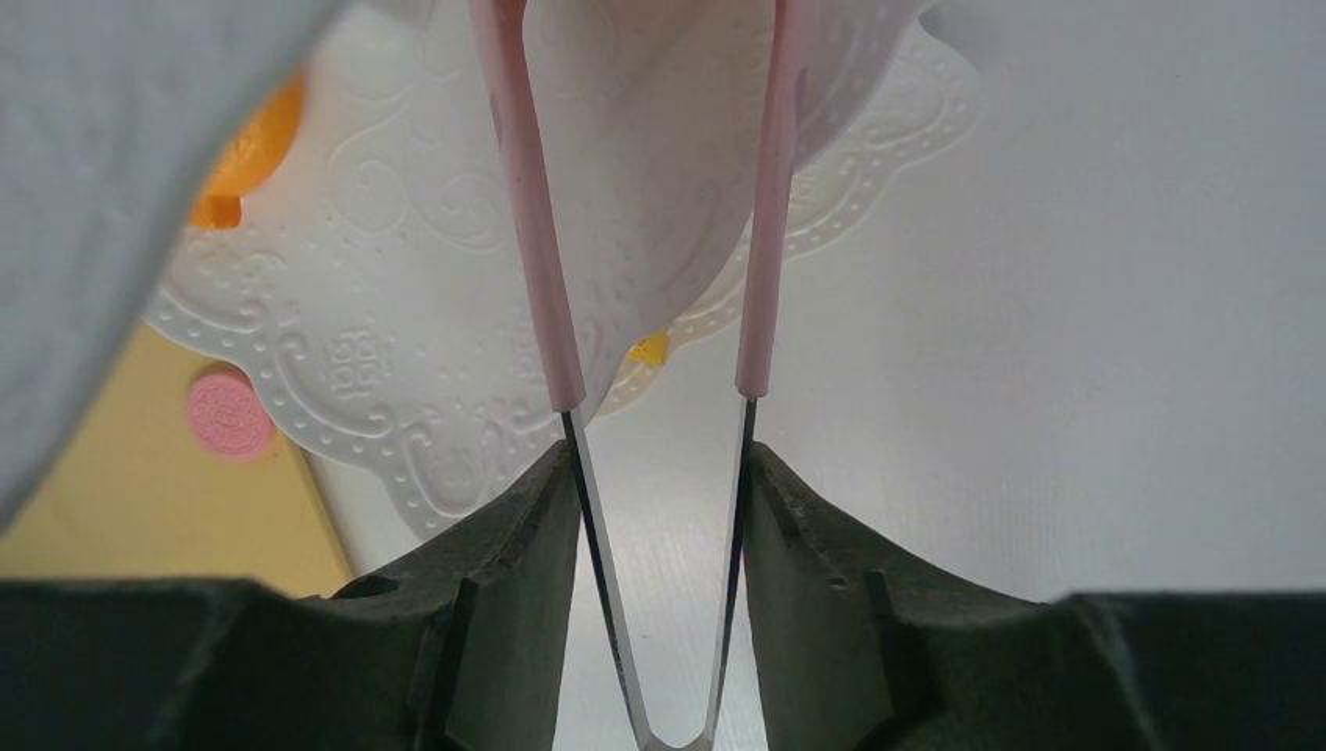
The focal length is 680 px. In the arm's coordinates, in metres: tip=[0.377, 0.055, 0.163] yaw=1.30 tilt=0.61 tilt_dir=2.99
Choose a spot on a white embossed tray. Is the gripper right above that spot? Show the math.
White embossed tray: at (407, 376)
Where the gripper would land: (692, 317)
Gap right in the image ≈ -0.069 m
Gap up in the image ≈ 0.009 m, after correcting for the viewing angle (in raw pixels, the point is below the landing spot)
Image right, in the arm's axes = (cos(yaw), sin(yaw)) = (cos(1.30), sin(1.30)) = (0.267, 0.964)
Image up, in the arm's axes = (-sin(yaw), cos(yaw)) = (-0.964, 0.267)
Move = gap right * image right + gap up * image up = -0.069 * (0.267, 0.964) + 0.009 * (-0.964, 0.267) = (-0.027, -0.064) m
New position = tip + move = (0.377, 0.055) + (-0.027, -0.064) = (0.350, -0.009) m
Distance to move = sqrt((-0.027)^2 + (-0.064)^2) = 0.069 m
Lined up (within 0.02 m)? 0.069 >= 0.02, so no
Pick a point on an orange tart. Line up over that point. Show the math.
Orange tart: at (250, 158)
Where the gripper would land: (692, 317)
Gap right in the image ≈ -0.095 m
Gap up in the image ≈ 0.063 m
Image right, in the arm's axes = (cos(yaw), sin(yaw)) = (cos(1.30), sin(1.30)) = (0.267, 0.964)
Image up, in the arm's axes = (-sin(yaw), cos(yaw)) = (-0.964, 0.267)
Move = gap right * image right + gap up * image up = -0.095 * (0.267, 0.964) + 0.063 * (-0.964, 0.267) = (-0.086, -0.075) m
New position = tip + move = (0.377, 0.055) + (-0.086, -0.075) = (0.291, -0.020) m
Distance to move = sqrt((-0.086)^2 + (-0.075)^2) = 0.114 m
Lined up before moving (within 0.02 m)? 0.114 >= 0.02, so no
